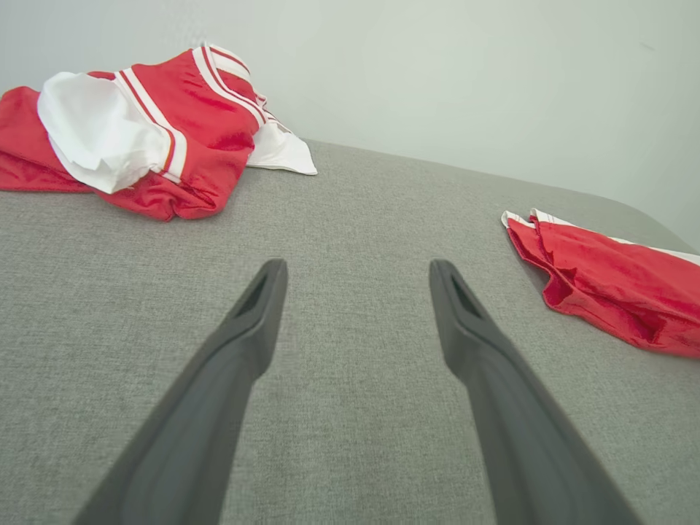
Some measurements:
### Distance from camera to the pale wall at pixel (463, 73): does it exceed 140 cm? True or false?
false

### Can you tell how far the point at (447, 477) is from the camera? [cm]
That's 19 cm.

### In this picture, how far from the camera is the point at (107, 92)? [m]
That's 0.26 m.

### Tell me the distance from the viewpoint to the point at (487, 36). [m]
It's 0.54 m away.

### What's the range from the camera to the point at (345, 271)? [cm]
Roughly 27 cm from the viewpoint.

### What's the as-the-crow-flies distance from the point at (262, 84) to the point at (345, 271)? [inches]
They're about 16 in apart.

